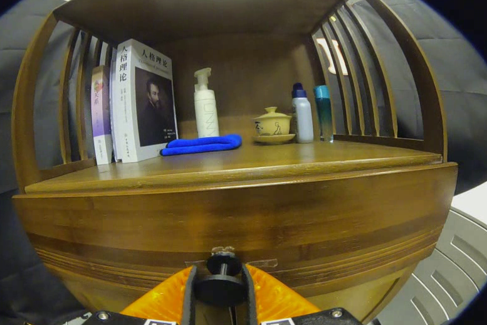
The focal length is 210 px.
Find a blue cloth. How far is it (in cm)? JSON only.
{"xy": [222, 142], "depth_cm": 33.7}
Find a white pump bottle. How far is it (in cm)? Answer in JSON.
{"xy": [203, 94], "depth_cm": 36.3}
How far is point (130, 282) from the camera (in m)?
0.167
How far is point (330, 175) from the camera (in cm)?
14.3
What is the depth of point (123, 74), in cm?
27.0
